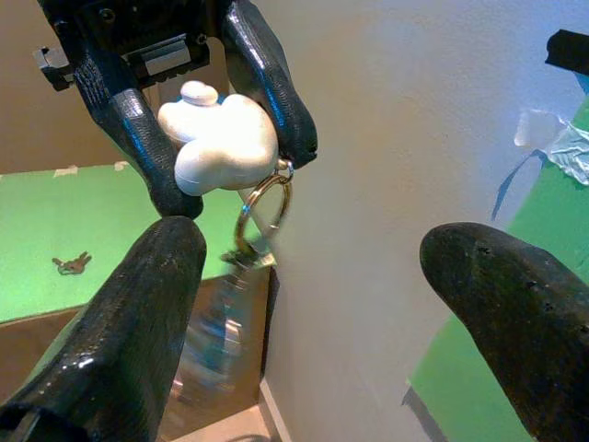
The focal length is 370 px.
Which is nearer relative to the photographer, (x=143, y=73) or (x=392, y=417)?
(x=143, y=73)

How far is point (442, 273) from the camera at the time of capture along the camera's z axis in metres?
0.09

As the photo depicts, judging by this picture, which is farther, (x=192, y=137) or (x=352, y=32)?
(x=352, y=32)

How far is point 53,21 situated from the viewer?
0.12 meters

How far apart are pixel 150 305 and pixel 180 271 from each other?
0.02 m

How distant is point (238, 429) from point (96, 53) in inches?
38.75

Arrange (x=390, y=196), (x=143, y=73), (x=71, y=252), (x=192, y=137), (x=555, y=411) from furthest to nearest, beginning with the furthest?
(x=71, y=252) > (x=390, y=196) > (x=143, y=73) > (x=192, y=137) > (x=555, y=411)

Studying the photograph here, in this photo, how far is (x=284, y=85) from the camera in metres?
0.12

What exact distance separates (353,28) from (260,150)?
0.37 metres

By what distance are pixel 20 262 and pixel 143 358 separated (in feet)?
2.26

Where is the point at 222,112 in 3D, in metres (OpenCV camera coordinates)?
(-0.022, -0.032, 0.115)

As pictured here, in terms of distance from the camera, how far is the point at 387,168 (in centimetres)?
39.3

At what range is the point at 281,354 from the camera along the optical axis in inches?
31.77

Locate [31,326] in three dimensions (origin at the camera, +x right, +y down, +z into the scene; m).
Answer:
(-0.401, 0.168, 0.567)

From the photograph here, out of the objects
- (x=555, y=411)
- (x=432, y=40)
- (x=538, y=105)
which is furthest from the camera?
(x=432, y=40)

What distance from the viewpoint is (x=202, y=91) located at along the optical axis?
0.380ft

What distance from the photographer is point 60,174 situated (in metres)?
0.83

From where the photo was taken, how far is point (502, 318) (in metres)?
0.07

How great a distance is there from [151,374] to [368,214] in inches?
15.26

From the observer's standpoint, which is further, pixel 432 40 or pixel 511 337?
pixel 432 40

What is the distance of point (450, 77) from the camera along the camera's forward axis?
0.31m

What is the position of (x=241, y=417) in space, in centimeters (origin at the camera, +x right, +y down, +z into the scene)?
(-13.3, 50.6, 93.5)

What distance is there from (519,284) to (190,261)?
7.0cm
